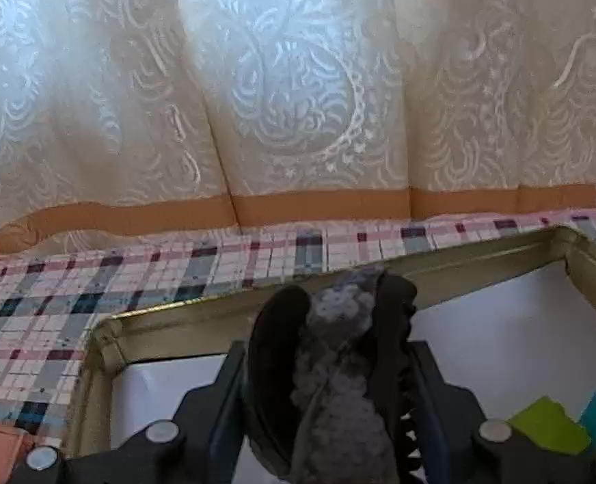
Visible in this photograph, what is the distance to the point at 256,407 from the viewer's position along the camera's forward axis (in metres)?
0.091

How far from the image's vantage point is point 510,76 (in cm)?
27.8

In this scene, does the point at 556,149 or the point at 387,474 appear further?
the point at 556,149

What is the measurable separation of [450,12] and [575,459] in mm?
296

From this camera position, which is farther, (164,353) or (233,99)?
(233,99)

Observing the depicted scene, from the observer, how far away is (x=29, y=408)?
0.204 meters

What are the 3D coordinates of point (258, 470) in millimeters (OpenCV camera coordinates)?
(-19, 99, 162)

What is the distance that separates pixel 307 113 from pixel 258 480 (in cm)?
24.4

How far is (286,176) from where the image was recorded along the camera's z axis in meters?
0.335

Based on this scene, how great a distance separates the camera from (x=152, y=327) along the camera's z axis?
7.79 inches

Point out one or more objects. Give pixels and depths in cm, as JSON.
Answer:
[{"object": "gold-rimmed tin tray", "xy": [478, 262], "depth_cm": 23.5}, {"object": "black toothed hair clip", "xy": [341, 395], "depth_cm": 9.4}]

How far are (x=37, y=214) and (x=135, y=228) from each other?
0.393 feet

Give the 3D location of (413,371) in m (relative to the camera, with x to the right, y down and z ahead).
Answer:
(0.029, 0.033, 0.099)

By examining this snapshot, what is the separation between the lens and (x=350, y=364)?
0.098 metres

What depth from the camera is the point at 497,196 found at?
0.341 m

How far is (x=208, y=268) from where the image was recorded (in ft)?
1.037

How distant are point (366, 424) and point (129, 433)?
0.139 m

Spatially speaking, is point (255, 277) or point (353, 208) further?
point (353, 208)
